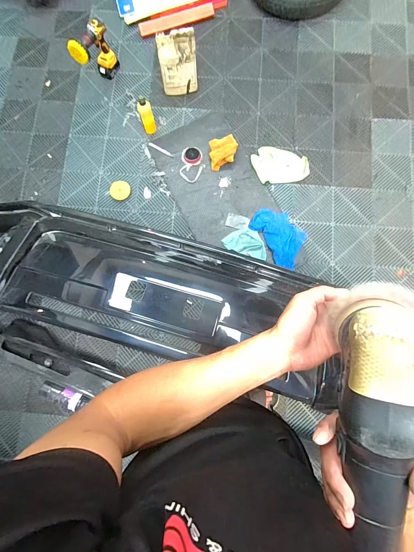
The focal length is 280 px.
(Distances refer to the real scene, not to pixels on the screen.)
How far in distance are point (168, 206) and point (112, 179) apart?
315mm

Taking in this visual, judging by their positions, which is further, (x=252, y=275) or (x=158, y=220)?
(x=158, y=220)

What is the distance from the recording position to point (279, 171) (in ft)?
4.555

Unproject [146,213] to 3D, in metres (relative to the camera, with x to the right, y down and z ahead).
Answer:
(-0.294, -0.303, 1.380)

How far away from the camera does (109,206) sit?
137.6 cm

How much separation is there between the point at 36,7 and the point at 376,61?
181.3 centimetres

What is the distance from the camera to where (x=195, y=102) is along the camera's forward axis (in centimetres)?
146.9

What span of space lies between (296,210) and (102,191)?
95.8 cm

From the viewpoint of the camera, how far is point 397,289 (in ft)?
1.041

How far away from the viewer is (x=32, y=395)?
4.100 feet

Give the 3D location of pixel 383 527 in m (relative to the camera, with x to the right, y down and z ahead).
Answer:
(0.159, 0.226, 0.254)

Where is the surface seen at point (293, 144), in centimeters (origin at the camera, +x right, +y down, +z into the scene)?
(43.7, -66.8, 143.8)

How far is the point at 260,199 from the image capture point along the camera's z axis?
1.396m

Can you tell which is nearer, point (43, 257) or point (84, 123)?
point (43, 257)

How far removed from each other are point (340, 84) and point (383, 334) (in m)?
1.716

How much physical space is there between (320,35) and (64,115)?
4.620ft

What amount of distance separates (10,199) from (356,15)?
6.728ft

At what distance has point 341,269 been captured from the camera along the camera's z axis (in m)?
1.353

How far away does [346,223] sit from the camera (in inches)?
54.22

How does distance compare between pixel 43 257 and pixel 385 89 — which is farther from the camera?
pixel 385 89

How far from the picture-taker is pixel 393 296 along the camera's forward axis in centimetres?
31.7
